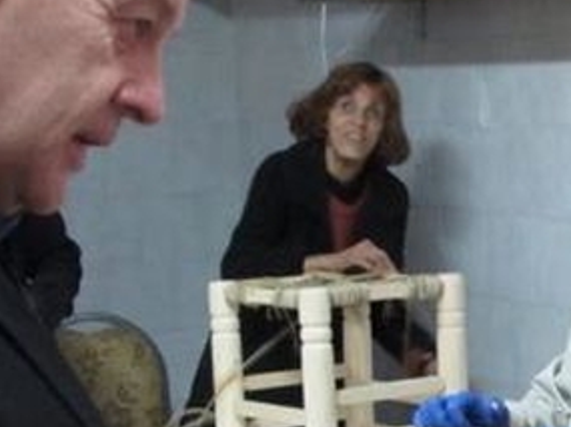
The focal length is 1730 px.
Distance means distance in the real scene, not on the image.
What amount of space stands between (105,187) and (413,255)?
131 centimetres

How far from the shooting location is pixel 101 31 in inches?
44.6

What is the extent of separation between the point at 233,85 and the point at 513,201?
5.80ft

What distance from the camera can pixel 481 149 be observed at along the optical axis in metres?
4.56

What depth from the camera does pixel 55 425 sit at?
3.63ft

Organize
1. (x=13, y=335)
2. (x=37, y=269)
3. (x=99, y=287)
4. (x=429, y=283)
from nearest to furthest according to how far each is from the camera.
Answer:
1. (x=13, y=335)
2. (x=429, y=283)
3. (x=37, y=269)
4. (x=99, y=287)

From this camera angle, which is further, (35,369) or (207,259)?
(207,259)

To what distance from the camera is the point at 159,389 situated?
448 cm

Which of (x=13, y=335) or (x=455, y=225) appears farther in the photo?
(x=455, y=225)

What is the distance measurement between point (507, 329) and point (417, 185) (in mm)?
604

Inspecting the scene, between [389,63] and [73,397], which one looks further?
[389,63]

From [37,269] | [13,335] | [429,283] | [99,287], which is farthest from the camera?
[99,287]

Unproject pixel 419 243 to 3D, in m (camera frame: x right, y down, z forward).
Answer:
(0.38, 0.08, 4.87)

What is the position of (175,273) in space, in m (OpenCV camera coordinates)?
(-0.37, 0.20, 5.92)

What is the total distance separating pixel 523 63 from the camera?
4311 millimetres

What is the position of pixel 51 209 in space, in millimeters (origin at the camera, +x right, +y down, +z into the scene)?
(-163, -2, 1226)

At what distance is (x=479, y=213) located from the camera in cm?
458

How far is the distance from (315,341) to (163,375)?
3.80ft

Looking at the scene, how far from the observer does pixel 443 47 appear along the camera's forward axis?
4723 millimetres

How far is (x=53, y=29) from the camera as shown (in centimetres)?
112

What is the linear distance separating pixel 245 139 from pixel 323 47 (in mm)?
676

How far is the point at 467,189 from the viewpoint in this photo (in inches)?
183

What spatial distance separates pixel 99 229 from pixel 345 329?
2.11 metres
